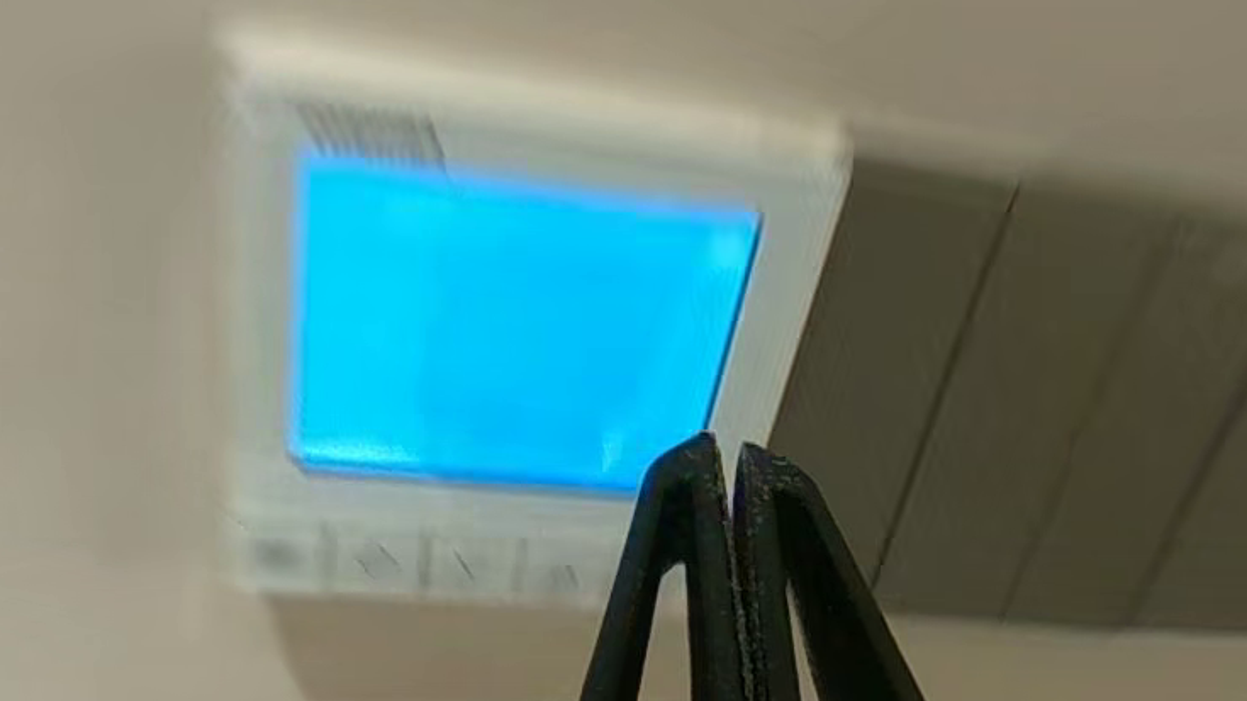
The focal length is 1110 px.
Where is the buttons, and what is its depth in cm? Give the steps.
Location: (404, 559)
Edge pixels: (334, 558), (420, 563)
Apparent size = √((420 - 334)² + (563 - 558)²) = 86 px
Actual size ≈ 1.4 cm
Depth = focal length × actual size / apparent size = 1110 × 1.4 / 86 = 18.1 cm
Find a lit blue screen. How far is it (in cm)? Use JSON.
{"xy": [518, 321], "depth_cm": 16.5}
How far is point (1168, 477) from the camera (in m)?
0.203
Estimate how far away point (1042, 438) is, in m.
0.194
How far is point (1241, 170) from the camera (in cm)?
18.4
